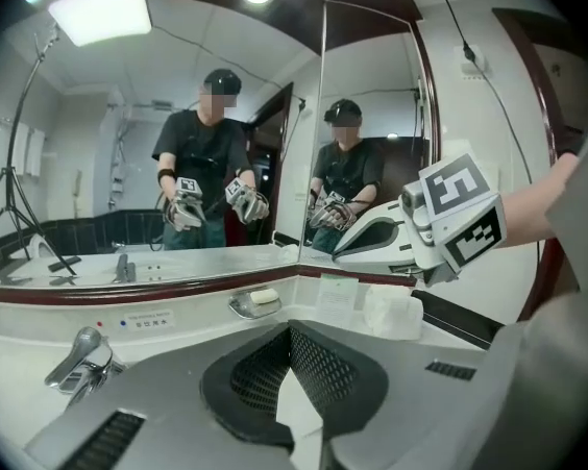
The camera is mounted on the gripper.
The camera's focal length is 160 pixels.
**Estimate the distance between the camera and the spot at (235, 291). Give it in mm. Digits only.**
315

**the depth at the dish located at (244, 310)? Give it in mm. Digits only.**
281

**Depth reading at the soap located at (266, 297)? Give it in mm. Digits only.**
329

